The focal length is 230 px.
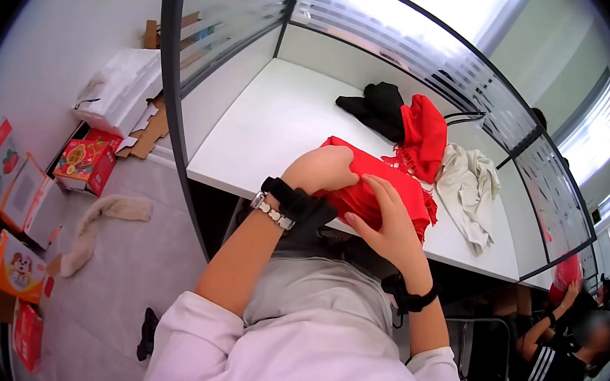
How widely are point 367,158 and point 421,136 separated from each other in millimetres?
208

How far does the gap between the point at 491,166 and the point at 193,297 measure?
0.884 meters

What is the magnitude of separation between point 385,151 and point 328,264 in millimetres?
314

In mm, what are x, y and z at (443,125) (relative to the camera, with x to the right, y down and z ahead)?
(379, -185, 525)

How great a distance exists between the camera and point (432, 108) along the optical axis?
1.719 ft

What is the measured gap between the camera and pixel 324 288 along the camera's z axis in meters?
0.360

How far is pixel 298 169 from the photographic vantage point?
0.907ft

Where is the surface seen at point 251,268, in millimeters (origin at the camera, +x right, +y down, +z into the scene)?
(-65, 93, 257)

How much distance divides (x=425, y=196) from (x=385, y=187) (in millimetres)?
189

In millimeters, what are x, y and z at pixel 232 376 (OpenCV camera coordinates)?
(-69, 170, 150)

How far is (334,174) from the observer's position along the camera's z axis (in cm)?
28.2

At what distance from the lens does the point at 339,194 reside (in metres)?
0.363

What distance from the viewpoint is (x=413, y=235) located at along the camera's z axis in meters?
0.314

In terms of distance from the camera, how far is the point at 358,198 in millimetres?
371

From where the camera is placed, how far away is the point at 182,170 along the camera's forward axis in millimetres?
339

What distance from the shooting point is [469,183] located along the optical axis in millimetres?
579
